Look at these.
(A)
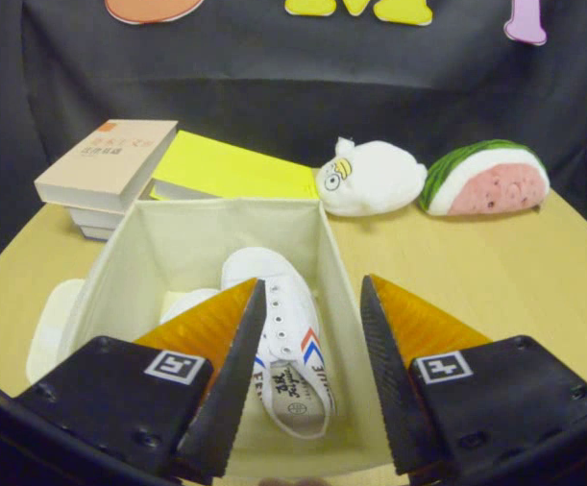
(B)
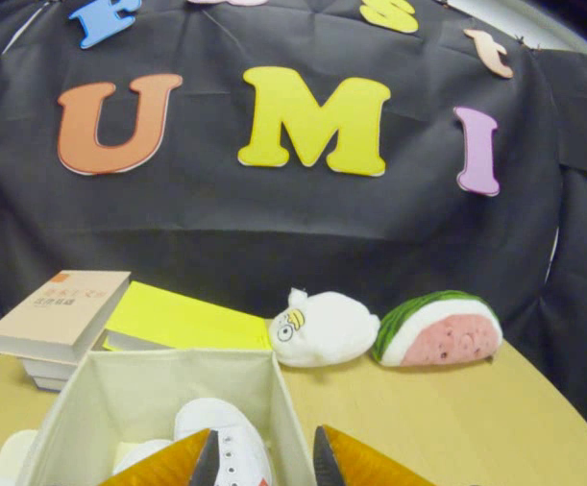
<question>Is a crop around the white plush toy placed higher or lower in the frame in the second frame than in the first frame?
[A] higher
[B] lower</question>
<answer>B</answer>
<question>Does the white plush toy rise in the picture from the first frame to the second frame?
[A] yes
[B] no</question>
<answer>B</answer>
